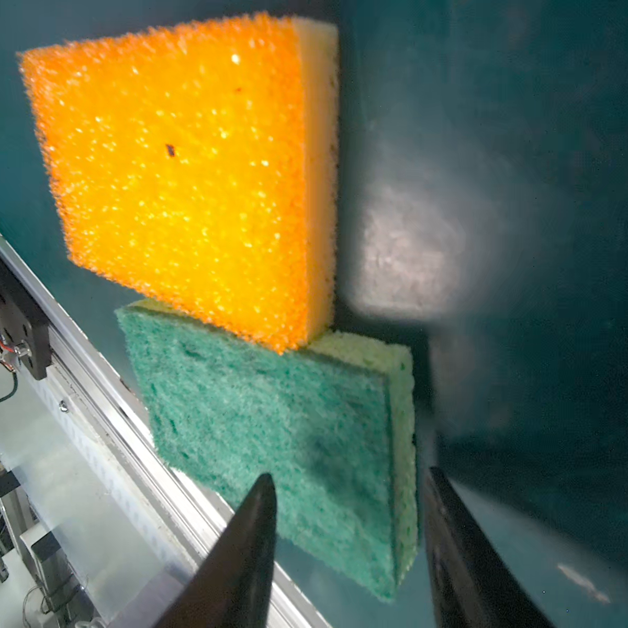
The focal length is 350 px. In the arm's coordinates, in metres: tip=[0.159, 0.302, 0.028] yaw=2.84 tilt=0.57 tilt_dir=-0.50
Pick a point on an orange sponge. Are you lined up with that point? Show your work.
Orange sponge: at (186, 174)
Spot straight below the gripper: (342, 496)
Gap right in the image ≈ -0.041 m
Gap up in the image ≈ 0.076 m
Image right, in the arm's axes = (cos(yaw), sin(yaw)) = (cos(2.84), sin(2.84)) = (-0.955, 0.297)
Image up, in the arm's axes = (-sin(yaw), cos(yaw)) = (-0.297, -0.955)
Move = gap right × image right + gap up × image up = -0.041 × (-0.955, 0.297) + 0.076 × (-0.297, -0.955) = (0.017, -0.085) m
Goal = tip + move = (0.159, 0.302) + (0.017, -0.085) = (0.176, 0.217) m
Distance to move = √(0.017² + (-0.085)²) = 0.087 m
Lined up (within 0.02 m)? 0.087 ≥ 0.02, so no
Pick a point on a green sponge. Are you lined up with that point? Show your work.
Green sponge: at (272, 435)
Spot straight below the gripper: (342, 496)
Gap right in the image ≈ -0.023 m
Gap up in the image ≈ 0.010 m
Image right, in the arm's axes = (cos(yaw), sin(yaw)) = (cos(2.84), sin(2.84)) = (-0.955, 0.297)
Image up, in the arm's axes = (-sin(yaw), cos(yaw)) = (-0.297, -0.955)
Move = gap right × image right + gap up × image up = -0.023 × (-0.955, 0.297) + 0.010 × (-0.297, -0.955) = (0.019, -0.016) m
Goal = tip + move = (0.159, 0.302) + (0.019, -0.016) = (0.178, 0.286) m
Distance to move = √(0.019² + (-0.016)²) = 0.025 m
Lined up (within 0.02 m)? 0.025 ≥ 0.02, so no
